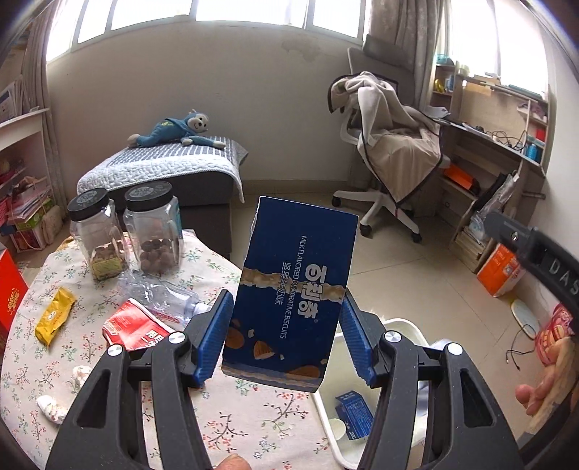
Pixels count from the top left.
The blue biscuit box at (293, 289): how wide? Write numbers in words.
five centimetres
What depth does the camera see the worktop at (235, 416) at? Write numbers in words.
twenty centimetres
How far is the red wrapper at (136, 327) from where the picture was taken? Write numbers in words.
twenty-five centimetres
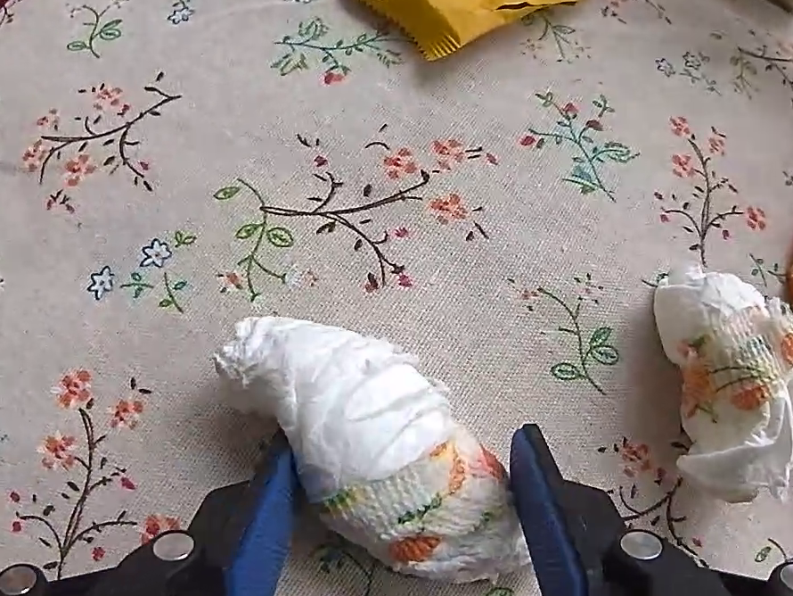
The crumpled tissue at (371, 422): how wide? Write numbers in words.
four centimetres
What depth does the camera see the tabletop at (331, 145) at? Write numbers in words.
sixteen centimetres
How far is the crumpled tissue at (371, 422) from where the picture was taken? Write numbers in words.
eleven centimetres
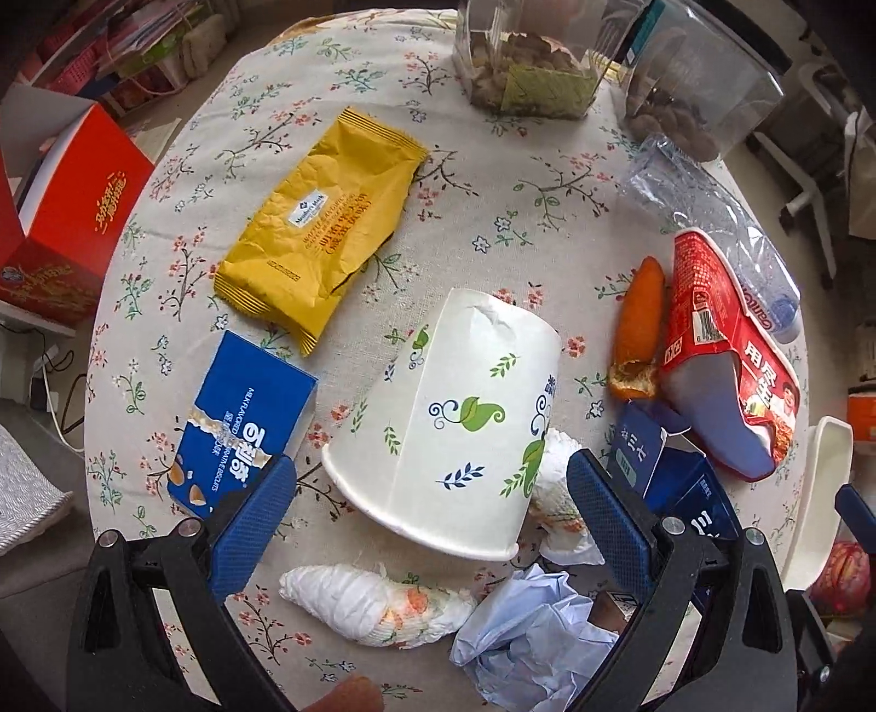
The tipped paper cup at (455, 428): how wide? Write numbers in words.
six centimetres
What depth does the camera see the tipped paper cup at (455, 428) at? Write numbers in words.
ten centimetres
How far is the tabletop at (493, 219) from where the picture was taken? Write numbers in words.
seventeen centimetres
